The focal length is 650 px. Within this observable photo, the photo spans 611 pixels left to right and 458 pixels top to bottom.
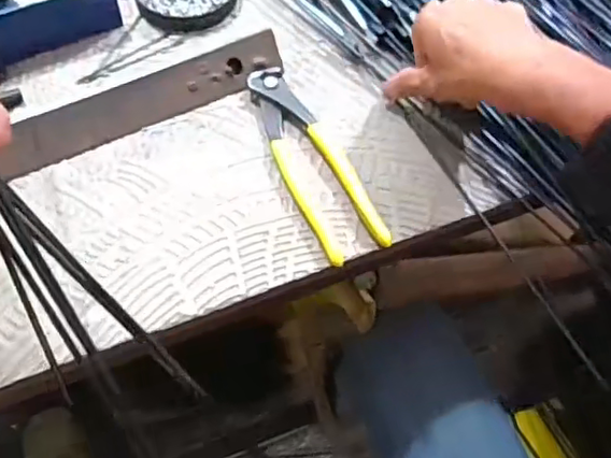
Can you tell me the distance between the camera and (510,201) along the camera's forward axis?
46.9cm

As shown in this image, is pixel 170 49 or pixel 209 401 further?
pixel 209 401

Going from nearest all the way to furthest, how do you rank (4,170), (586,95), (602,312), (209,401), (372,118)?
1. (586,95)
2. (4,170)
3. (372,118)
4. (602,312)
5. (209,401)

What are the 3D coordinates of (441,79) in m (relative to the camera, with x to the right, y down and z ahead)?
(0.089, -0.099, 0.429)

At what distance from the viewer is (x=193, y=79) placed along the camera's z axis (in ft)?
1.604

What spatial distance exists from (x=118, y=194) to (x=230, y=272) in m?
0.100

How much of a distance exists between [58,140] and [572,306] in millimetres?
568

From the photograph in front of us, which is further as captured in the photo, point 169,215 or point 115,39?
point 115,39

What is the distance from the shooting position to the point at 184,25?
1.772 ft

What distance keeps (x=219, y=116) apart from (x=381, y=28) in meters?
0.152

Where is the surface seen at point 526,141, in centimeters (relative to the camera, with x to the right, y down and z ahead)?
(16.1, -6.4, 47.5)

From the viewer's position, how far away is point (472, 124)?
492 mm

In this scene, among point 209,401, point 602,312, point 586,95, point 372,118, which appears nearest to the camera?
point 586,95

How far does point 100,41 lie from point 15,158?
13.5cm

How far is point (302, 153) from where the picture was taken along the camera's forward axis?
0.481m

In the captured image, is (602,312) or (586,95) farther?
(602,312)

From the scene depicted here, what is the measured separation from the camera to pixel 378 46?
527 millimetres

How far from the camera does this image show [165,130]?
48.5cm

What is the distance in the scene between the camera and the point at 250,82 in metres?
0.495

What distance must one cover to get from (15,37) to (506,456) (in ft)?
1.709

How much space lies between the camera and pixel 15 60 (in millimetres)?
507

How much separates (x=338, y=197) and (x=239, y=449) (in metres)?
0.758

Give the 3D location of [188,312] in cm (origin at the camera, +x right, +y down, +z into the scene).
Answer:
(-7.4, 5.3, 41.5)
